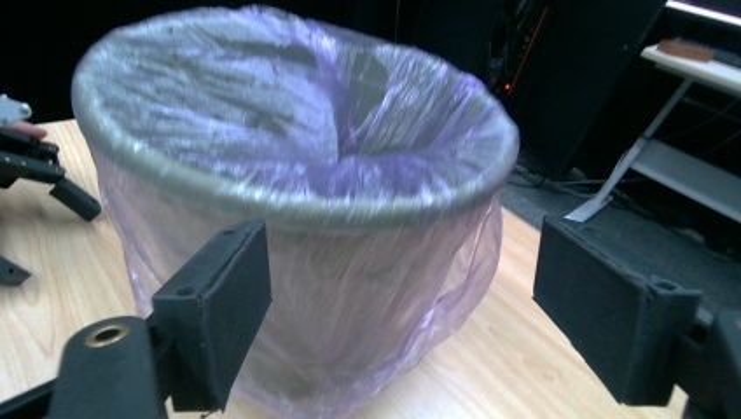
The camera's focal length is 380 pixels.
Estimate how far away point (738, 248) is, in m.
1.667
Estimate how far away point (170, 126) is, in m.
0.147
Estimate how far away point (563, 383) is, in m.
0.320
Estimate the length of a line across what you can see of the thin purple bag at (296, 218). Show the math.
Actual size ≈ 23.0 cm
Endpoints: (94, 163), (493, 273)
Size in pixels = √((493 - 94)² + (273 - 163)²) = 414 px
